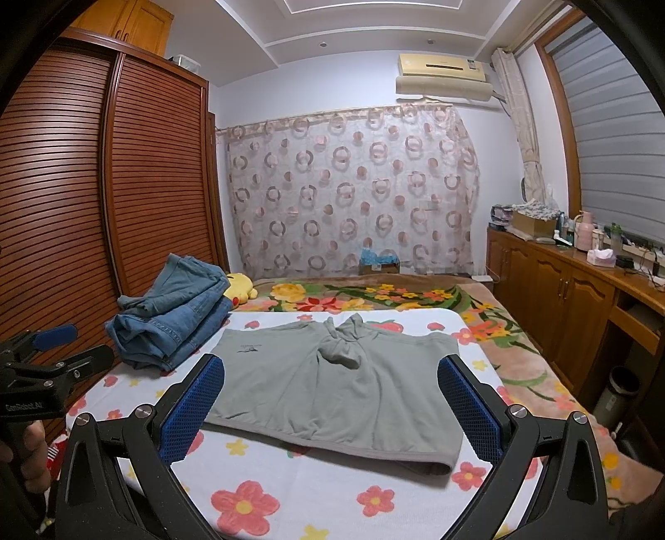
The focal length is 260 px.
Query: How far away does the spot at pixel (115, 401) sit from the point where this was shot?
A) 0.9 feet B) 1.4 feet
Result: A) 0.9 feet
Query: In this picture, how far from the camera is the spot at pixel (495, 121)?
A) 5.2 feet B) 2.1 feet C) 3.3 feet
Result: A) 5.2 feet
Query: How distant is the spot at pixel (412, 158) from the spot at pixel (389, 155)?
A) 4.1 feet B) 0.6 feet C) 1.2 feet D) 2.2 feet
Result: B) 0.6 feet
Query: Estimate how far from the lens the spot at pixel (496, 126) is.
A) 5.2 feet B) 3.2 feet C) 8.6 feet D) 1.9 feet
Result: A) 5.2 feet
